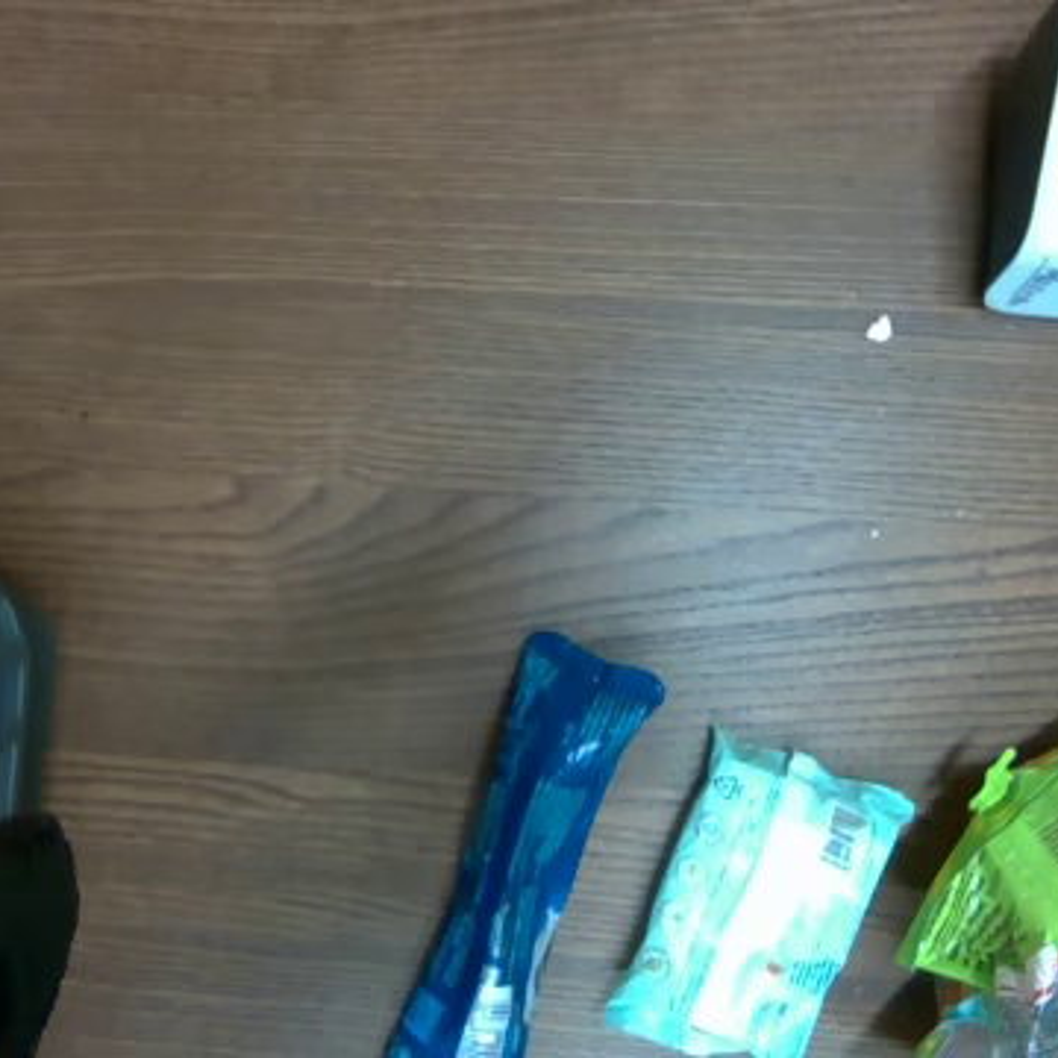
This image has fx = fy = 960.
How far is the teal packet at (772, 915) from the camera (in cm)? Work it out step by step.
Real size ≈ 7.6 cm
Endpoints: (666, 874), (850, 946)
Apparent size = √((850 - 666)² + (946 - 874)²) = 198 px
Depth = focal length · real size / apparent size = 960 · 7.6 / 198 = 36.8 cm
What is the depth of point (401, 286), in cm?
42.4
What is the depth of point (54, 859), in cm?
8.5
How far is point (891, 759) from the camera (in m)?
0.406
